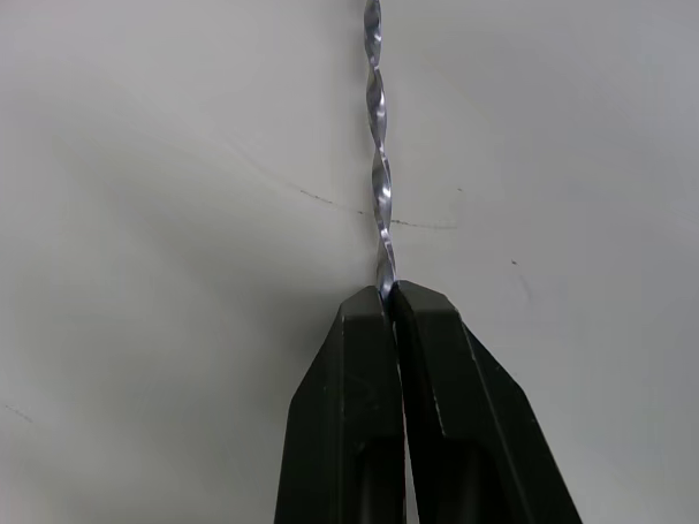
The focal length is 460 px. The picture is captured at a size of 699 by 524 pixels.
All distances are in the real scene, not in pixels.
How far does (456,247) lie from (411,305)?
26mm

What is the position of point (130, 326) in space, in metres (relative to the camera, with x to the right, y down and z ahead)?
(-0.048, 0.014, 0.100)

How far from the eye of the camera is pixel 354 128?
109 millimetres

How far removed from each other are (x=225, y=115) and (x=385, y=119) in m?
0.039

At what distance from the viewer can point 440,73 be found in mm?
111

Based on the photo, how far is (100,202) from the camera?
10.7 centimetres

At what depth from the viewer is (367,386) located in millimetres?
63

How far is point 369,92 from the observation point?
0.110 m

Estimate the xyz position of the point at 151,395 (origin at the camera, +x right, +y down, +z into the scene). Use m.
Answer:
(-0.042, 0.028, 0.096)

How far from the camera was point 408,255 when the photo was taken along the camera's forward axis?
102 mm

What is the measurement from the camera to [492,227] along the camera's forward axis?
0.341ft

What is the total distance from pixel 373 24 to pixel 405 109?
24mm

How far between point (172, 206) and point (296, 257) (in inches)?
1.26

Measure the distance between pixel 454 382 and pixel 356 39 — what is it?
3.46 inches

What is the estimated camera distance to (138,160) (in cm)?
10.9

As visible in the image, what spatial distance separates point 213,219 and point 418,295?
5.0 centimetres

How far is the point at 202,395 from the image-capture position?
0.095m

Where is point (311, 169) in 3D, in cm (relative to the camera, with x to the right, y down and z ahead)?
(-0.9, -2.2, 10.7)
